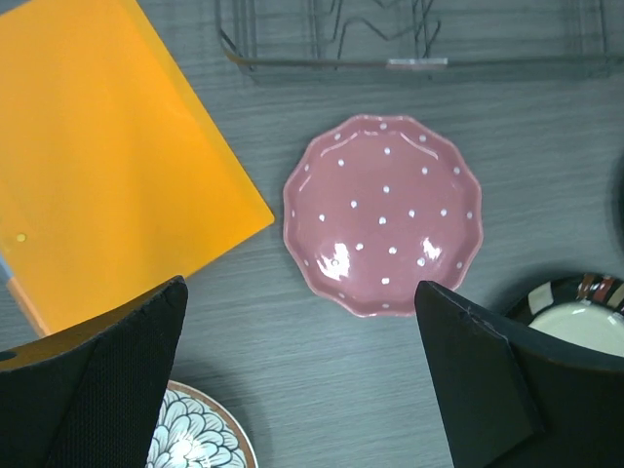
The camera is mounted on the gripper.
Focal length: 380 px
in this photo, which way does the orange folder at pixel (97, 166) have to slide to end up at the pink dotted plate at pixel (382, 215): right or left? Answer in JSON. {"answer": "right"}
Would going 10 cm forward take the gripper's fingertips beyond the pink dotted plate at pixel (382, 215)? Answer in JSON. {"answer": false}
